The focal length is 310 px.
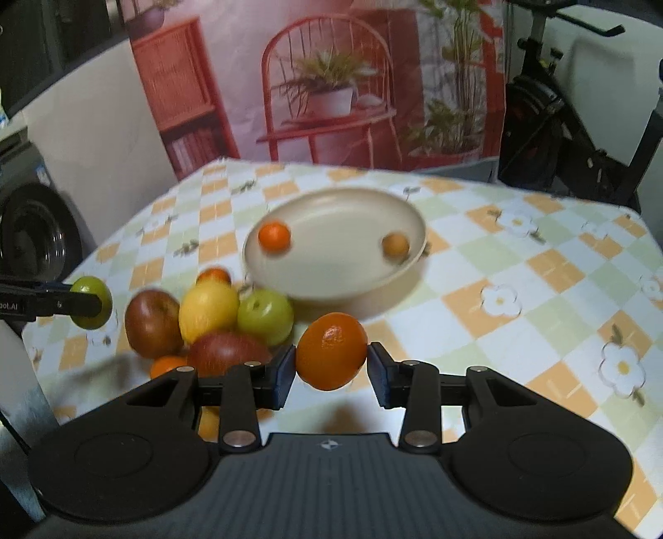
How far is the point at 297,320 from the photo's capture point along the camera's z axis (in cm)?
27.7

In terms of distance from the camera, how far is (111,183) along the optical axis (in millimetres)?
1034

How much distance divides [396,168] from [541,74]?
2.417 ft

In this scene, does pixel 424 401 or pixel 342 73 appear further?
pixel 342 73

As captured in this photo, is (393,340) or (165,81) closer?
(393,340)

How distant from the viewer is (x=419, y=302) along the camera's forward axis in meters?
0.269

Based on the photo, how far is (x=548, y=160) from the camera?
951 millimetres

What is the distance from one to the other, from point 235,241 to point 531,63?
1270mm

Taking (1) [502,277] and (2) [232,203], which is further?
(2) [232,203]

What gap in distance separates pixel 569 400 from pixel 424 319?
144 millimetres

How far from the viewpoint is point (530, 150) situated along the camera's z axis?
1.014 m

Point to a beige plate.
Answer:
[332, 286]

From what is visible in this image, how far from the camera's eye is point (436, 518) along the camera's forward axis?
3.4 cm

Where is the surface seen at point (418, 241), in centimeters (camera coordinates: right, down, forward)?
(9.0, -3.3, 30.3)

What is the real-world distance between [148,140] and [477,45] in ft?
4.274

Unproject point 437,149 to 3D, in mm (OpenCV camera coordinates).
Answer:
(403, -467, 1043)

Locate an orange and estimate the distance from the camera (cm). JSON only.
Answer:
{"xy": [332, 350], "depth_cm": 13.7}

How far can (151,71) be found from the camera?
2.030 ft

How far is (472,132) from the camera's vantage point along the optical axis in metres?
1.027
